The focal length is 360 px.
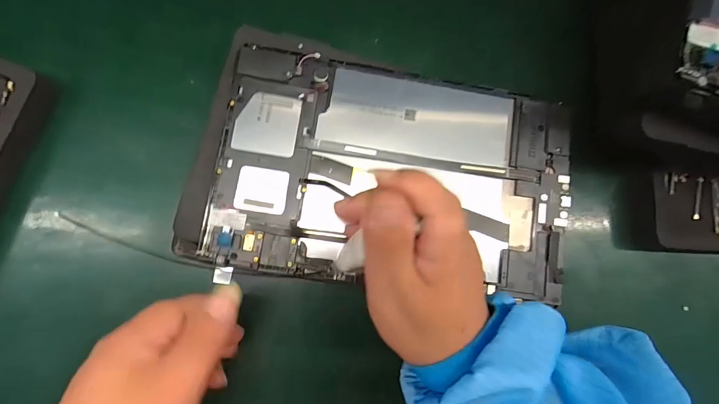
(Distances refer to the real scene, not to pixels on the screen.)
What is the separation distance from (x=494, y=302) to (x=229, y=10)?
22.82 inches

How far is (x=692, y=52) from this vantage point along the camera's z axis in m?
0.196

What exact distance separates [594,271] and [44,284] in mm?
397

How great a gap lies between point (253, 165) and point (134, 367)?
12.8cm

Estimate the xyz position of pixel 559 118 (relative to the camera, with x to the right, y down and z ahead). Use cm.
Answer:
(14.6, -6.1, 26.4)

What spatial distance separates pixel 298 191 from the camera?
0.239 m

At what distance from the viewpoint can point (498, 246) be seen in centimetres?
25.1

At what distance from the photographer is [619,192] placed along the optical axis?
29.5 cm

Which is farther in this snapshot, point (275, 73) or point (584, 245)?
point (584, 245)

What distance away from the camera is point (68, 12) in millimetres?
422

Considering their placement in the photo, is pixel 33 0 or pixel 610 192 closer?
pixel 610 192

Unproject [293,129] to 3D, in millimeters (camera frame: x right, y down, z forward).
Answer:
(-45, -49, 245)

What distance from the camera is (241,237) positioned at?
232mm

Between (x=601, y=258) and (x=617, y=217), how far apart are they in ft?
0.136

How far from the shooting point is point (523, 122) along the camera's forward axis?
0.853ft

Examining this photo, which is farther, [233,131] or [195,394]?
[233,131]

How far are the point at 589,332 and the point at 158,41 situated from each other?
0.606 m

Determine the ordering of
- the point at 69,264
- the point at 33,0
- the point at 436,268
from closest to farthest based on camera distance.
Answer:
the point at 436,268
the point at 69,264
the point at 33,0

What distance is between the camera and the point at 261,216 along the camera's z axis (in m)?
0.235

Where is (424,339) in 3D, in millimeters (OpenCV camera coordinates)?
(31, 65, 172)

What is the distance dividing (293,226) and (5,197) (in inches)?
7.64

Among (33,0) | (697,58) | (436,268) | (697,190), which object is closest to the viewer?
(436,268)

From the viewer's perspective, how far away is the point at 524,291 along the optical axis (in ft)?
0.802
